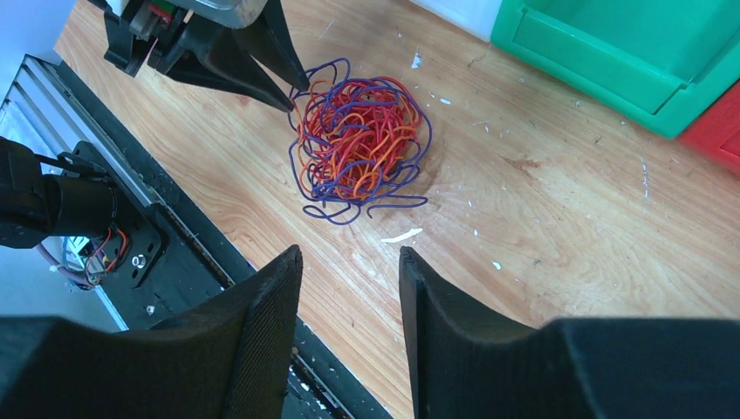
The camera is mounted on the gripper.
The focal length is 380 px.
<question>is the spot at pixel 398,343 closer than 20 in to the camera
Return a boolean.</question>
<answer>true</answer>
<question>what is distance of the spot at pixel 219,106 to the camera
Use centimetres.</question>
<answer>roughly 37.7 cm</answer>
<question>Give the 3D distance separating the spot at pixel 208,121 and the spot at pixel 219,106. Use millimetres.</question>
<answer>roughly 20 mm</answer>
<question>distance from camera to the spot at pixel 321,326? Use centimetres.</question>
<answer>roughly 30.9 cm</answer>
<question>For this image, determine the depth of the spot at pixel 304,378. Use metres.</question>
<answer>roughly 0.316 m</answer>
